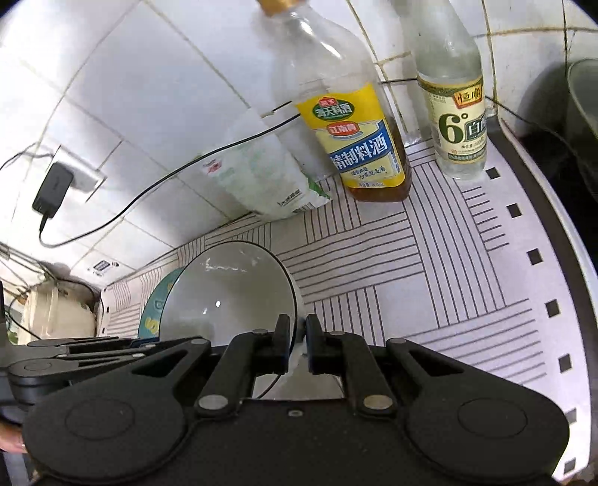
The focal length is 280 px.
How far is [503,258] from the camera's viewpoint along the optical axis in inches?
8.88

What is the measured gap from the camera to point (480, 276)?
23.3 centimetres

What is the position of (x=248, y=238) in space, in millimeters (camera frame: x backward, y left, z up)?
(-418, 70, 31)

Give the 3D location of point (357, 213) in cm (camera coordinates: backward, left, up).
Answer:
(-33.8, -7.9, 5.6)

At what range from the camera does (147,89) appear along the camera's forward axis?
0.24 m

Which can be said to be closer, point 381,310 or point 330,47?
point 330,47

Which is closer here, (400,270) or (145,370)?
(145,370)

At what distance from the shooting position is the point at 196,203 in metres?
0.42

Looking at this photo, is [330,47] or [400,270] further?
[400,270]

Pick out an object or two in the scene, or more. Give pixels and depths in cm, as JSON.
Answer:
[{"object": "white black-edged bowl", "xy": [231, 299], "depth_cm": 17.5}]

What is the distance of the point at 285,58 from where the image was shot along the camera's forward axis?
0.23m

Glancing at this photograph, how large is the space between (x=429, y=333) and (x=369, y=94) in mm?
223

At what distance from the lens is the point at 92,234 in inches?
17.53

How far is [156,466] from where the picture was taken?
34 millimetres

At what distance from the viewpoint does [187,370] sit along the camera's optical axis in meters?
0.07

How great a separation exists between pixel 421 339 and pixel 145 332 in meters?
0.41

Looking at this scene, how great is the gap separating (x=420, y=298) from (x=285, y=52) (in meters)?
0.29

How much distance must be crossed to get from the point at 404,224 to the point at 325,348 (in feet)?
0.79
